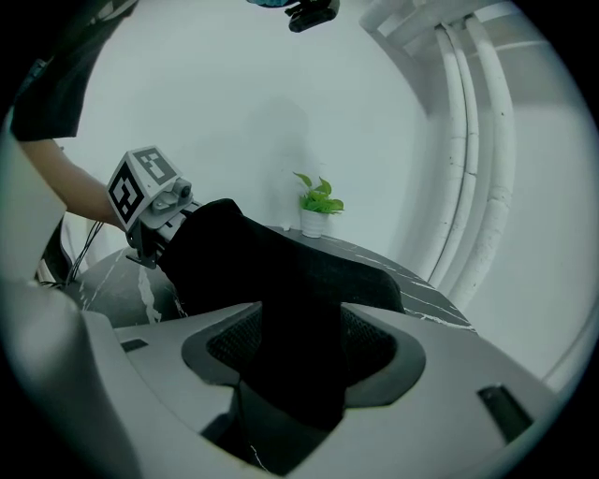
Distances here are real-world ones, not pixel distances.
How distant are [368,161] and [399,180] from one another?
194 millimetres

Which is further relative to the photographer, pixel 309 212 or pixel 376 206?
pixel 376 206

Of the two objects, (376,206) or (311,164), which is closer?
(311,164)

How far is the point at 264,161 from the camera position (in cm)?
49.1

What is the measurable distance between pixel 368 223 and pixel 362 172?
0.235 m

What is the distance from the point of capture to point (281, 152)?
0.487m

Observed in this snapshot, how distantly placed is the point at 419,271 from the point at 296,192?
785mm

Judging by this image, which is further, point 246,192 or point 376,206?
point 376,206

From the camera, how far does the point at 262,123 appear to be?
0.432 meters

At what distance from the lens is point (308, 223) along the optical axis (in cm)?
52.6

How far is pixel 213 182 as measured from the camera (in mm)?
489

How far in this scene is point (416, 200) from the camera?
614 millimetres

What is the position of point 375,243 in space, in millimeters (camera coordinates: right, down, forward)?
(400, 33, 685)

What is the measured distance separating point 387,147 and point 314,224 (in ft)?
1.589

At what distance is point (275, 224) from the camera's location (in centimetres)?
59.1

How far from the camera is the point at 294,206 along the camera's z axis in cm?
57.2

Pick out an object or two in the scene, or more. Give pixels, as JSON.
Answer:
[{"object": "bag", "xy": [280, 272]}]

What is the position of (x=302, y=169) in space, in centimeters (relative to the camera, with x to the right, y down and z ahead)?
(1.4, -26.4, 52.0)
